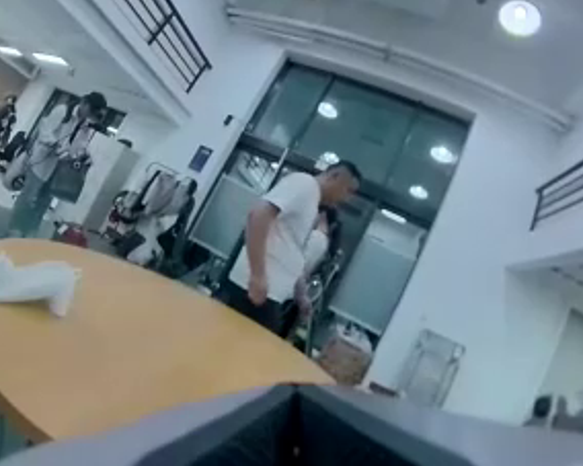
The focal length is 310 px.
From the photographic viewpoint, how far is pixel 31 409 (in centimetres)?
25.0

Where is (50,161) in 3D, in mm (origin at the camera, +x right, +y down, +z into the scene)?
(-2090, -635, 2228)

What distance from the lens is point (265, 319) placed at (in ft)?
4.805

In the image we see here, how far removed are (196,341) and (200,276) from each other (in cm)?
356.7

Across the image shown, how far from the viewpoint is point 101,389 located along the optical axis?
355mm

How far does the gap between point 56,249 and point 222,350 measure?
1.801ft

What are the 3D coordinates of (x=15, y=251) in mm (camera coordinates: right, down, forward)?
(-650, 43, 578)

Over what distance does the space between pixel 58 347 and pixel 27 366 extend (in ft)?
0.245

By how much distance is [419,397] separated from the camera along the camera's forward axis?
9.581ft

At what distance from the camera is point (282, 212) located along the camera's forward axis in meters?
1.315

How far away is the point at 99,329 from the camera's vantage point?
49.9cm

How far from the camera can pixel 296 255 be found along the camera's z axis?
1.529 m

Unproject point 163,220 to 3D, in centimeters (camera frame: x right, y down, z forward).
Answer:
(-145.7, -14.3, 334.6)

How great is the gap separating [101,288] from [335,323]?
3.401m

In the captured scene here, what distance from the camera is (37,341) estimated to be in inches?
14.27

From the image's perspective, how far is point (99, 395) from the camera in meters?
0.342

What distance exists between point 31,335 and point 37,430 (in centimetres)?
18.7
